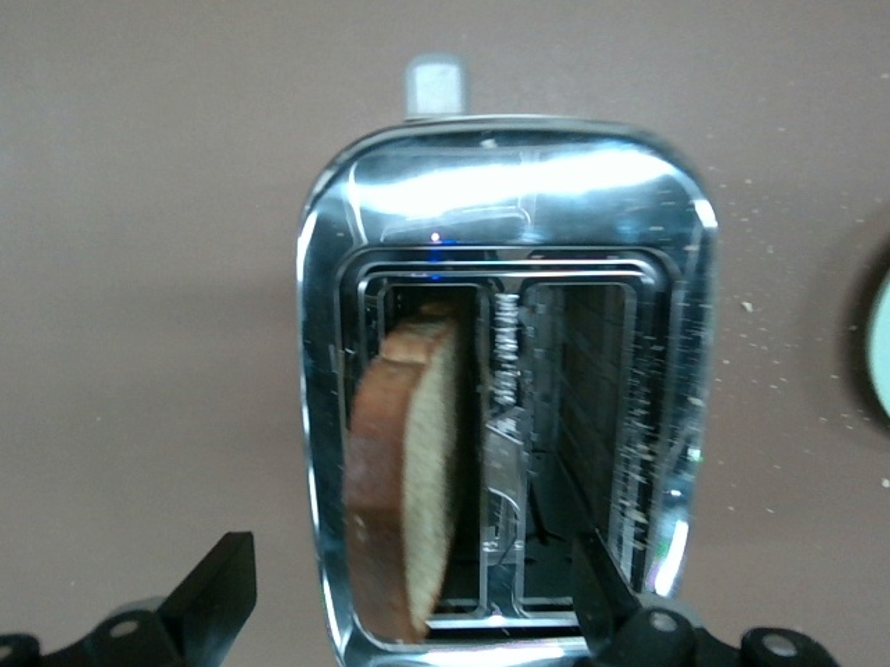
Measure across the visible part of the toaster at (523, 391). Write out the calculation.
Physical span ~ 14.7 cm
Opposite edges: (302, 391), (705, 391)
Span in the image = 705 - 302 = 403 px
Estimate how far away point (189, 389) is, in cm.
38.1
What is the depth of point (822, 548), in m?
0.421
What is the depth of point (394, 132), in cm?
17.4
